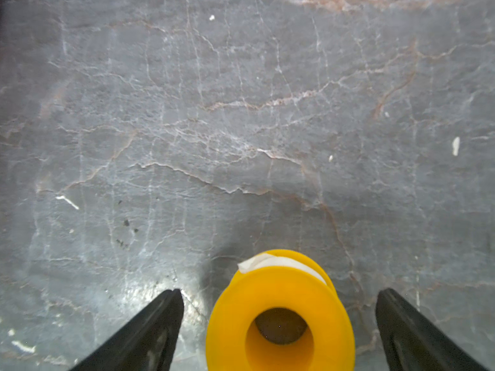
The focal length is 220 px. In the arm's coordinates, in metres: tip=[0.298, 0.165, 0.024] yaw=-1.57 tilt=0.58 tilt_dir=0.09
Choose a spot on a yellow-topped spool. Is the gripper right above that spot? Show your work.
Yellow-topped spool: at (269, 288)
Where the gripper would land: (280, 300)
Offset right in the image ≈ -0.004 m
Offset up in the image ≈ 0.009 m
Image right, in the arm's axes = (cos(yaw), sin(yaw)) = (cos(-1.57), sin(-1.57)) = (0.001, -1.000)
Image up, in the arm's axes = (-sin(yaw), cos(yaw)) = (1.000, 0.001)
Move = offset right × image right + offset up × image up = -0.004 × (0.001, -1.000) + 0.009 × (1.000, 0.001) = (0.009, 0.004) m
Target = tip + move = (0.298, 0.165) + (0.009, 0.004) = (0.307, 0.169) m
Distance to move = √(0.009² + 0.004²) = 0.010 m
Lined up (within 0.02 m)? 0.010 < 0.02, so yes
